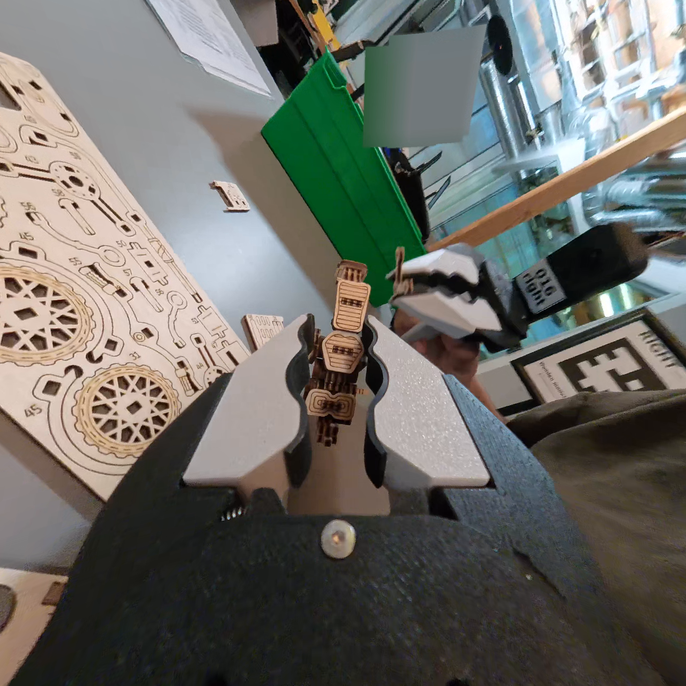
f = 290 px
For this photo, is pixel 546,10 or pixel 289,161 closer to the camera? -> pixel 289,161
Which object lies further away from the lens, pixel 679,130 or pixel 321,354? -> pixel 679,130
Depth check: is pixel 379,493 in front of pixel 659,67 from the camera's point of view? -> yes
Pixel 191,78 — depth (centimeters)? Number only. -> 24.0
